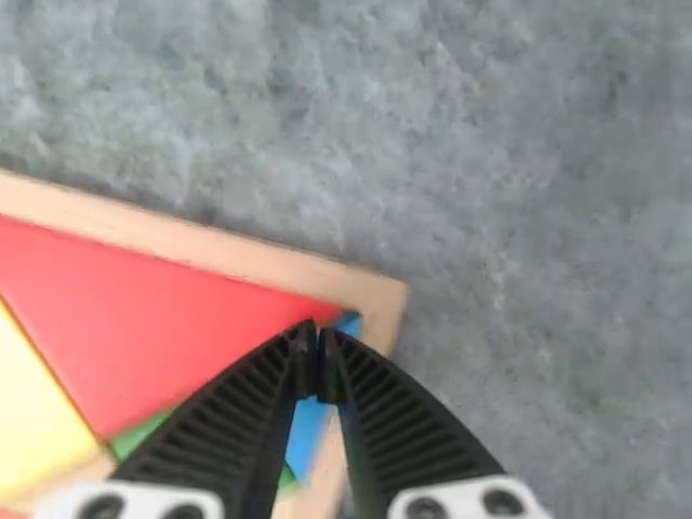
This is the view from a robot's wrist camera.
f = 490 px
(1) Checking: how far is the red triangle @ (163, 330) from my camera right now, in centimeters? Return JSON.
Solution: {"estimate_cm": 12.8}
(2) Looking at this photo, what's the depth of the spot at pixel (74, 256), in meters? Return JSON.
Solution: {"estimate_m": 0.123}
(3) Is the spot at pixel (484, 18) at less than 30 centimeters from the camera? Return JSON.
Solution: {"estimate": true}
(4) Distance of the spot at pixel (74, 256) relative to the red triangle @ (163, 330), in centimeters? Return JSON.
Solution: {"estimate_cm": 2.9}
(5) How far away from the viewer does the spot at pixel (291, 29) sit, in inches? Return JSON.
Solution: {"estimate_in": 4.9}
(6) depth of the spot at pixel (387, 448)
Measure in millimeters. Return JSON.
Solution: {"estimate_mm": 87}
